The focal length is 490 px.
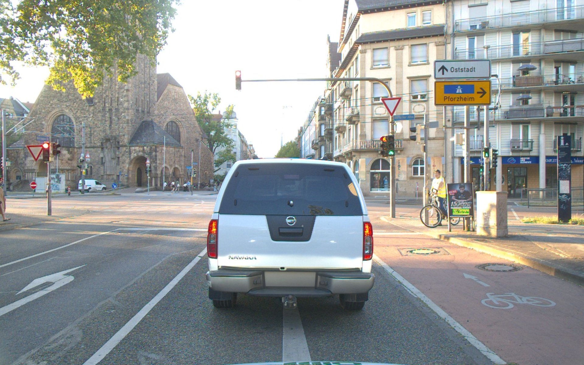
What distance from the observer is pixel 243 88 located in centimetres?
2189

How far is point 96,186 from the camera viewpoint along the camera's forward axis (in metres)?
73.7

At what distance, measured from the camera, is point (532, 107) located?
148ft

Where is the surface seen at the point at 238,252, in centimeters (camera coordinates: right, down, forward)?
(-59, 71, 498)

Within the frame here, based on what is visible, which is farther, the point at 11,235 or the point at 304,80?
the point at 304,80

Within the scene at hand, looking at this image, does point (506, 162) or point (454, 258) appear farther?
point (506, 162)

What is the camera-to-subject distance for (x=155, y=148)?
244 ft

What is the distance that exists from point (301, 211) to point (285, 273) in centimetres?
63

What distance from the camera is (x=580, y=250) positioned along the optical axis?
29.7 feet

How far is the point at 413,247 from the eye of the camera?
11.0 metres

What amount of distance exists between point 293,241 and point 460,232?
334 inches

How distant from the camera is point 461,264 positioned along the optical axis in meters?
8.74

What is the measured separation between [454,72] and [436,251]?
527 cm

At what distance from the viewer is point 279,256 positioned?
4.99 metres

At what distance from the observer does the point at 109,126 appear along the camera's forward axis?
255 ft

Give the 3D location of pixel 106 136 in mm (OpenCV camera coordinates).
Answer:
(-30091, -6579, 77851)

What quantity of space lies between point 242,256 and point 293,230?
0.58 meters

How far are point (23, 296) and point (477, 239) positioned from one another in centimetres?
865

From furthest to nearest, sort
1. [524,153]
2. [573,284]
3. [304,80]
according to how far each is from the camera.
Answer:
[524,153], [304,80], [573,284]

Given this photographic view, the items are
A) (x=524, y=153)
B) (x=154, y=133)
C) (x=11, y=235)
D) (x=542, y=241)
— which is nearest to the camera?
(x=542, y=241)

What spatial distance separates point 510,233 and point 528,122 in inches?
1524

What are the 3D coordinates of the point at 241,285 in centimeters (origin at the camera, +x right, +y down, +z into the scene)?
(-55, 101, 492)

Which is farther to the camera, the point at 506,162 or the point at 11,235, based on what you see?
the point at 506,162
